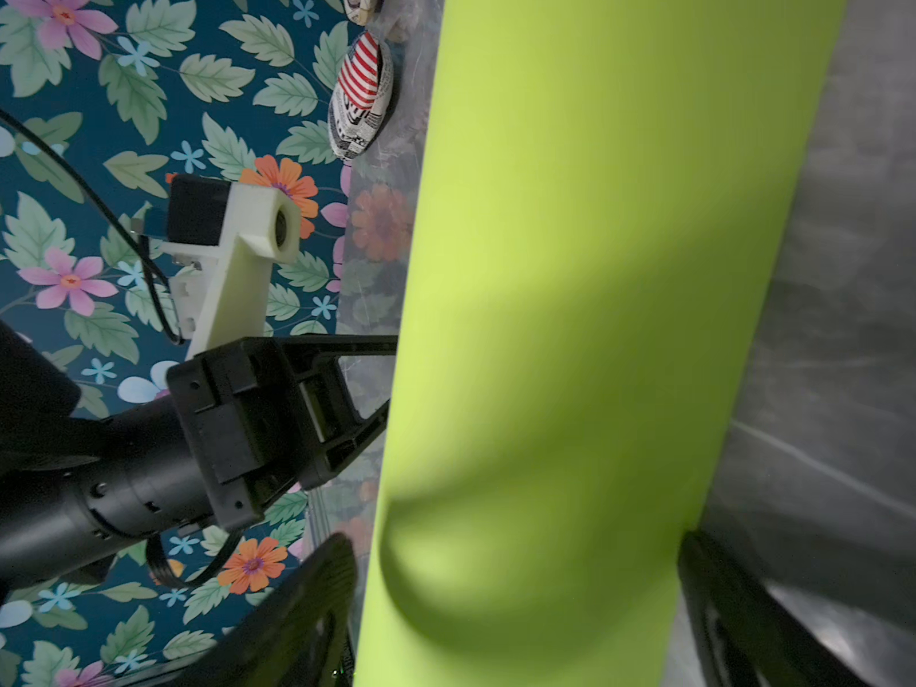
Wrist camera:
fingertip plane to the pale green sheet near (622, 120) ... 8 millimeters
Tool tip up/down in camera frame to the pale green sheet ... up
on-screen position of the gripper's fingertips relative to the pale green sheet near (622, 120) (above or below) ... below
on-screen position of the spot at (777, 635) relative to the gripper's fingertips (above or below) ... below
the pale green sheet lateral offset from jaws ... right: 18 millimeters
